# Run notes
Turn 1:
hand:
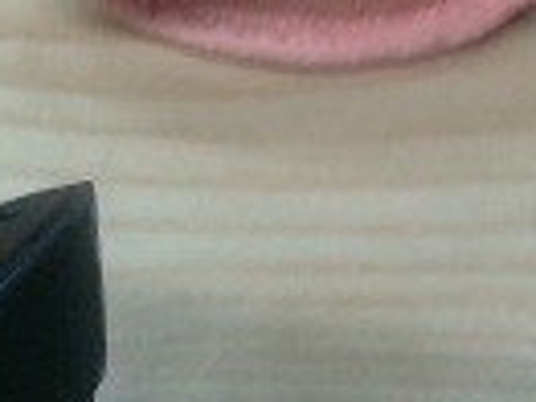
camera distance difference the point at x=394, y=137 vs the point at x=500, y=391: 3.0 centimeters
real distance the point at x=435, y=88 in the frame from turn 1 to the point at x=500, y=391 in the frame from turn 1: 6.0 centimeters
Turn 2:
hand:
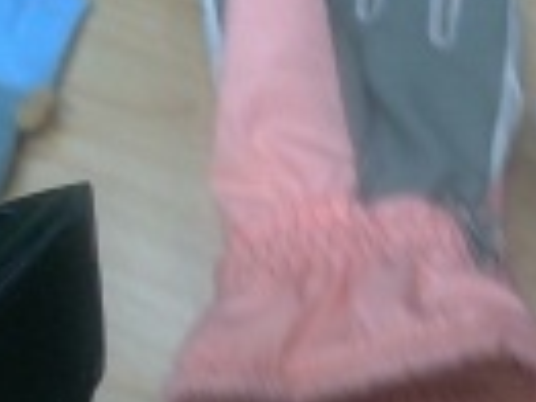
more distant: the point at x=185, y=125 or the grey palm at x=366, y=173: the point at x=185, y=125
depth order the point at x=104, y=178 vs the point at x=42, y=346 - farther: the point at x=104, y=178
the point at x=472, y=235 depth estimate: 23.3 centimeters
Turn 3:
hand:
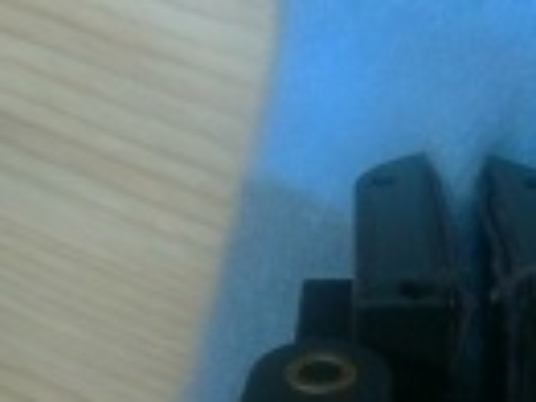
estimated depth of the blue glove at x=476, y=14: 10.6 centimeters
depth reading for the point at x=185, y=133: 15.3 centimeters
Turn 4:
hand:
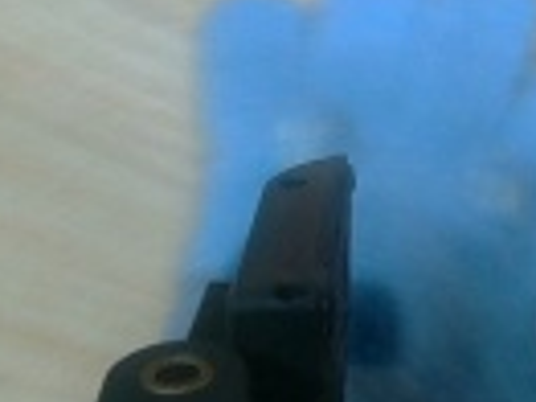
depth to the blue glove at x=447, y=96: 13.2 centimeters
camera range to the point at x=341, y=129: 13.5 centimeters
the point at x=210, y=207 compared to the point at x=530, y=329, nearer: the point at x=530, y=329
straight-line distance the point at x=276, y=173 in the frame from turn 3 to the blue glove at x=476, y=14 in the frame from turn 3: 3.2 centimeters
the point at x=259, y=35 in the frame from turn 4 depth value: 15.6 centimeters
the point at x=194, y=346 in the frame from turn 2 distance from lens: 21.3 centimeters
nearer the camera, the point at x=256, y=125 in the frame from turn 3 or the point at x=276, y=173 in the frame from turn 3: the point at x=276, y=173 in the frame from turn 3
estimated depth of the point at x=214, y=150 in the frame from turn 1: 15.3 centimeters
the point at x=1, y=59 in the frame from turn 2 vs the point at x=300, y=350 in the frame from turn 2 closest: the point at x=300, y=350 in the frame from turn 2
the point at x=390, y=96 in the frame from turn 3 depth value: 10.5 centimeters
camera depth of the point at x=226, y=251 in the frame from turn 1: 14.0 centimeters
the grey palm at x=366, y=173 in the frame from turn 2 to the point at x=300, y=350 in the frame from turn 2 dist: 6.1 centimeters
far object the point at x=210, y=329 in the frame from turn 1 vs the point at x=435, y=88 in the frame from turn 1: the point at x=435, y=88 in the frame from turn 1
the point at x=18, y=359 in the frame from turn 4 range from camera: 13.9 centimeters
